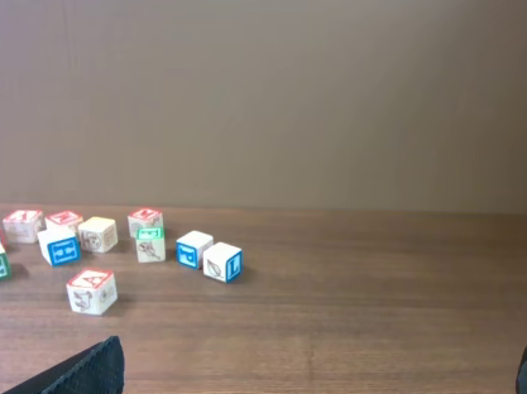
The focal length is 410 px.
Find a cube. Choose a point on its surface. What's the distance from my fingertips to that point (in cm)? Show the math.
Where the fingertips would meet: at (320, 363), depth ≈ 9.5 cm
Cube: at (92, 286), depth ≈ 37.2 cm
Ahead = object depth - fingertip depth = 37.2 - 9.5 = 27.7 cm
Right of the fingertips ≈ -20.8 cm
Down from the fingertips ≈ 3.2 cm
Distance = √(ahead² + right² + down²) = √(27.7² + (-20.8)² + 3.2²) = 34.8 cm
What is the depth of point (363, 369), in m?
0.35
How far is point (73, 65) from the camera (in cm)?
51.3
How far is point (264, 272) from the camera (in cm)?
46.8
